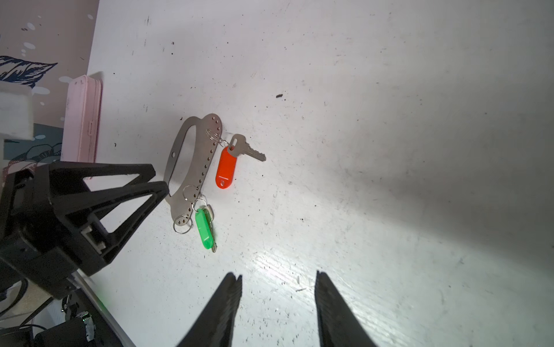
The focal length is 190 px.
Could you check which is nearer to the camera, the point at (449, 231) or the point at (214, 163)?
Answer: point at (449, 231)
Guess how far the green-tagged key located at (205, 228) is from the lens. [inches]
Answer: 9.5
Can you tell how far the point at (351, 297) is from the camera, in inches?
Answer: 6.5
